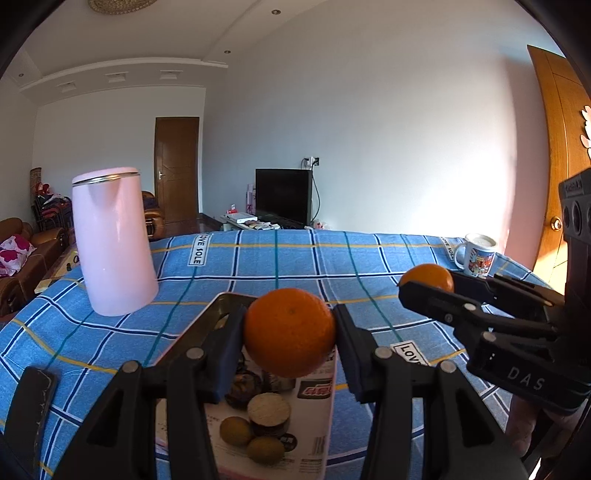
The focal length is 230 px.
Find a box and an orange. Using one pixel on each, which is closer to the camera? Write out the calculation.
Box: pixel (280, 417), depth ~ 13.5 cm
Orange: pixel (288, 332), depth ~ 9.3 cm
Depths: 9.3 < 13.5
Closer: orange
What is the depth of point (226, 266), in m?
0.41
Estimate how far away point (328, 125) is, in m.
1.54
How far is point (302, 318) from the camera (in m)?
0.10
